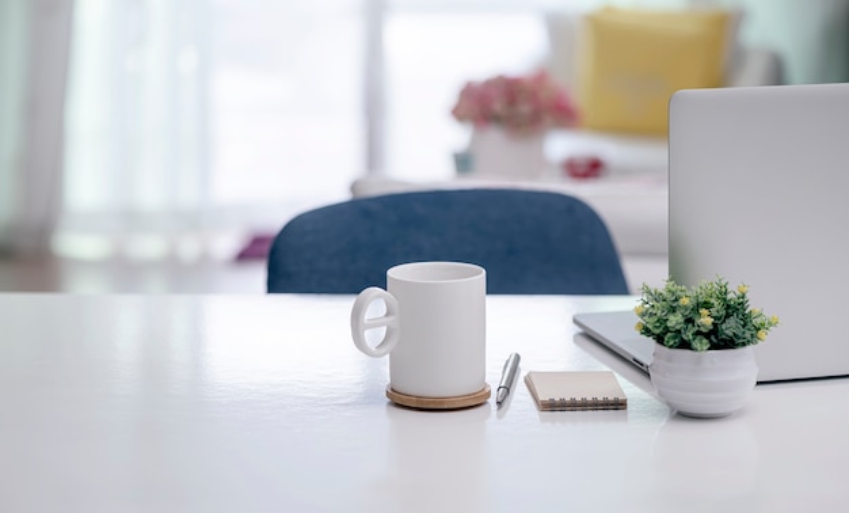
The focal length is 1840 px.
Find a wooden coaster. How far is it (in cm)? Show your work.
Location: (438, 401)
Edge pixels: (389, 399), (488, 398)
Apparent size = sqrt((488 - 389)**2 + (399 - 398)**2) = 99 px
Real size ~ 8.0 cm
Depth = focal length * real size / apparent size = 1840 * 8.0 / 99 = 148.7 cm
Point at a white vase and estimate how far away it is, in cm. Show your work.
Location: (704, 379)
Edge pixels: (651, 377), (756, 380)
Apparent size = sqrt((756 - 651)**2 + (380 - 377)**2) = 105 px
Real size ~ 8.3 cm
Depth = focal length * real size / apparent size = 1840 * 8.3 / 105 = 145.4 cm
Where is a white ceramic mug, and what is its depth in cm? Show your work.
Location: (429, 327)
Edge pixels: (408, 263), (449, 396)
Apparent size = sqrt((449 - 408)**2 + (396 - 263)**2) = 139 px
Real size ~ 11.3 cm
Depth = focal length * real size / apparent size = 1840 * 11.3 / 139 = 149.6 cm
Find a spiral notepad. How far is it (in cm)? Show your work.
Location: (575, 390)
Edge pixels: (528, 387), (624, 394)
Apparent size = sqrt((624 - 528)**2 + (394 - 387)**2) = 96 px
Real size ~ 8.0 cm
Depth = focal length * real size / apparent size = 1840 * 8.0 / 96 = 153.3 cm
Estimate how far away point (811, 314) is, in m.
1.591
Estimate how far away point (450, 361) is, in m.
1.492
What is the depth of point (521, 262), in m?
2.225
